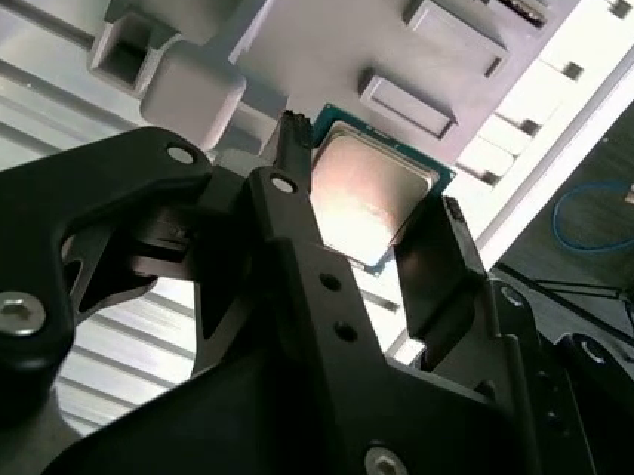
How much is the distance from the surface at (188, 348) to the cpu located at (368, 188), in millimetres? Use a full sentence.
The direct distance between the surface at (188, 348) and the cpu located at (368, 188) works out to 349 millimetres.

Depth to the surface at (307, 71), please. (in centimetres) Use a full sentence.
In camera coordinates, the surface at (307, 71) has a depth of 33.3 centimetres.

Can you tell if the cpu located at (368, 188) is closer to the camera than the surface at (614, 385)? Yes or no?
no

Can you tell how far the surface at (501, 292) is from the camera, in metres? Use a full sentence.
The distance between the lens and the surface at (501, 292) is 0.119 metres.

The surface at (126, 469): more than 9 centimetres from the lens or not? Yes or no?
no

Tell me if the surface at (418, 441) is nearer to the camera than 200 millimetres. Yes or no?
yes

